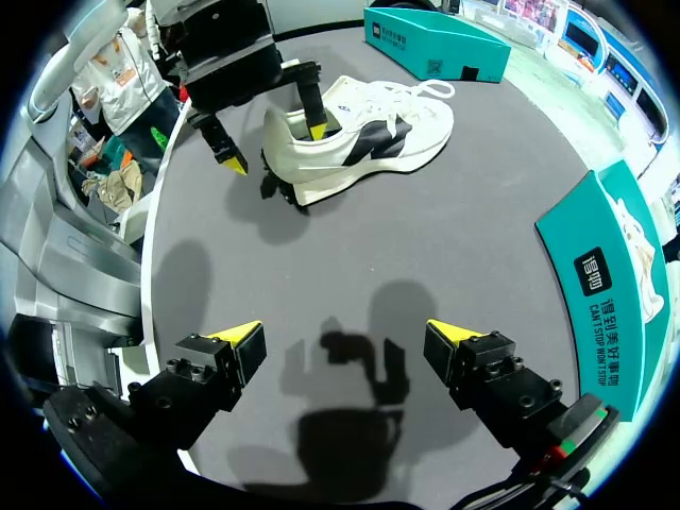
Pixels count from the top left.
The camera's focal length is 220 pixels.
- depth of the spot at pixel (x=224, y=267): 26.9 centimeters
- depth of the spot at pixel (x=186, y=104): 51.0 centimeters
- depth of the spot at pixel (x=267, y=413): 19.5 centimeters
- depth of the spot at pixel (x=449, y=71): 37.7 centimeters
